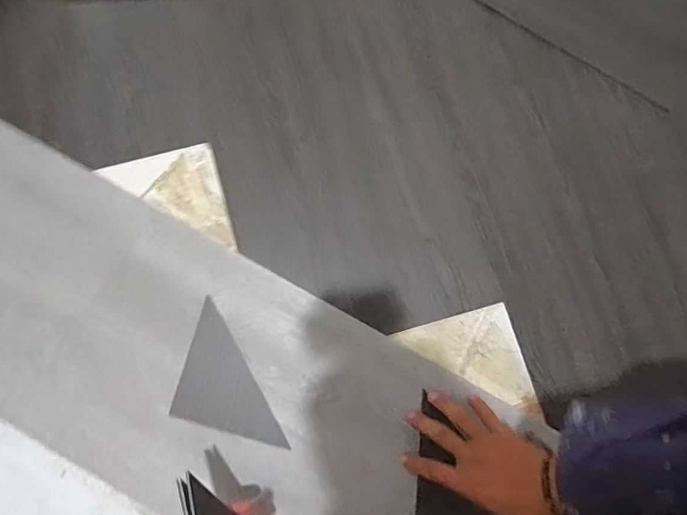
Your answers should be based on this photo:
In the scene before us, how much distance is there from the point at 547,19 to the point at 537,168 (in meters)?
0.245

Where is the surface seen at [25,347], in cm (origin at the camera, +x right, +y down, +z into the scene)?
(-38.4, 10.9, 51.8)

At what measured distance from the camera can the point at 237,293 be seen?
0.549 m

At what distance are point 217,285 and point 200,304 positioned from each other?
0.031 meters

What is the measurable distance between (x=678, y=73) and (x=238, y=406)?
0.813 metres

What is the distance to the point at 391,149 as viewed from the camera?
24.30 inches

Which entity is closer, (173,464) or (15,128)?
(173,464)

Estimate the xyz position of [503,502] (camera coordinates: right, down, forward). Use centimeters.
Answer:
(15.0, 23.2, 43.4)

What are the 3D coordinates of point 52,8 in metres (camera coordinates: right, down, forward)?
(-0.404, -0.346, 0.609)

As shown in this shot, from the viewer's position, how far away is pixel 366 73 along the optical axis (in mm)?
638

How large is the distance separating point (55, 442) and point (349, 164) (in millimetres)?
495

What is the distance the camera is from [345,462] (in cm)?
52.6

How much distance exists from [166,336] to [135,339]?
0.130 ft

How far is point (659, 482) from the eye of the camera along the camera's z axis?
0.373 meters

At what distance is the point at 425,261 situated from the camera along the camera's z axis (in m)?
0.587

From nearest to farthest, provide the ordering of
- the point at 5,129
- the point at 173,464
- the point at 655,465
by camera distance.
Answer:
1. the point at 655,465
2. the point at 173,464
3. the point at 5,129

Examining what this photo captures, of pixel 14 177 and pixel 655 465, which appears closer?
pixel 655 465

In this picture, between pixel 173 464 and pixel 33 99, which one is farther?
pixel 33 99

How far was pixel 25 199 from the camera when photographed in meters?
0.545

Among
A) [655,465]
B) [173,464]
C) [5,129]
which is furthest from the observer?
[5,129]

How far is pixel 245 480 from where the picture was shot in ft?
1.662

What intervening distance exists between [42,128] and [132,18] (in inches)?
7.77

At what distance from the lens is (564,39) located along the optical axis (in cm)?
70.2
